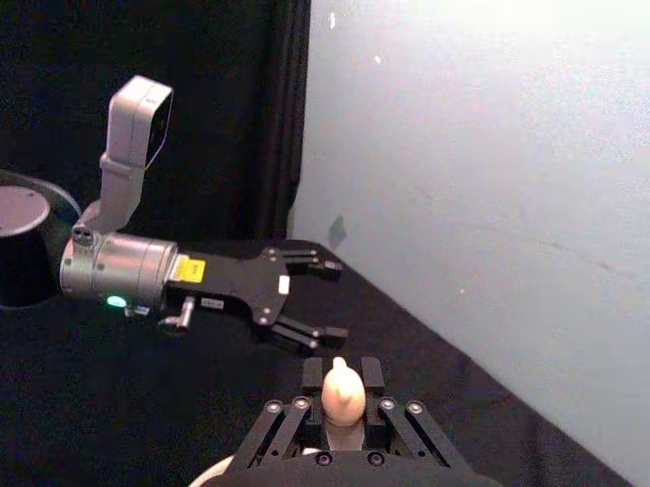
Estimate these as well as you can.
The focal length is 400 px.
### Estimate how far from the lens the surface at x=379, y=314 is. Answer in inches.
Depth: 23.7 inches.

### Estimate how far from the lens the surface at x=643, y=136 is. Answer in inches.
Depth: 13.6 inches.

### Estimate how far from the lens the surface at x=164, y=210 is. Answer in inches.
Depth: 35.7 inches.

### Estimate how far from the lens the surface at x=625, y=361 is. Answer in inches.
Depth: 14.3 inches.

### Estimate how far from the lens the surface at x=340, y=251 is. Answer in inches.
Depth: 31.7 inches.

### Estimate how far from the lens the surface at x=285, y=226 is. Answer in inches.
Depth: 40.0 inches.

